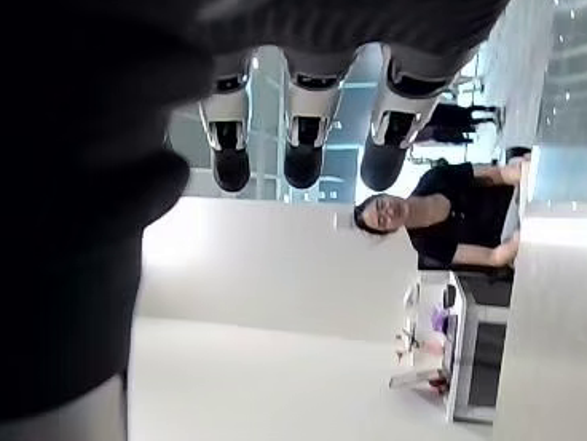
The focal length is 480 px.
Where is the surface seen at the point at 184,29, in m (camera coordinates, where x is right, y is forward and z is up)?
(-0.013, 0.058, 0.022)

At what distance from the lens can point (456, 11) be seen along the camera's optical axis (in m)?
0.09

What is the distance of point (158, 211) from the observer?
0.06 m

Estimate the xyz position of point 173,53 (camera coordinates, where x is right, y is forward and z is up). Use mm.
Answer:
(-14, 57, 19)

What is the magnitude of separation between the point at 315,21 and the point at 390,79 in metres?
0.06

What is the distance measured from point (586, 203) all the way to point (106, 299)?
14.08 inches

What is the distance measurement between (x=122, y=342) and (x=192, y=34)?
0.130ft

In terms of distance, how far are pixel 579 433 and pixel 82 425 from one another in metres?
0.36

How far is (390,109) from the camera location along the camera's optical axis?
0.15 metres

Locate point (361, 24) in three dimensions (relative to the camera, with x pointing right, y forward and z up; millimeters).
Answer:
(11, 90, 33)

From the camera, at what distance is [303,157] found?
186 mm

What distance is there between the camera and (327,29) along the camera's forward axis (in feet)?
0.29

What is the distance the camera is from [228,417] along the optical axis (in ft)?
6.11

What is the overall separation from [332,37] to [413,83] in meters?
0.05

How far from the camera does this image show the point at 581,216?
1.158ft

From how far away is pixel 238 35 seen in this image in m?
0.09

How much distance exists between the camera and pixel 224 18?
3.02 inches
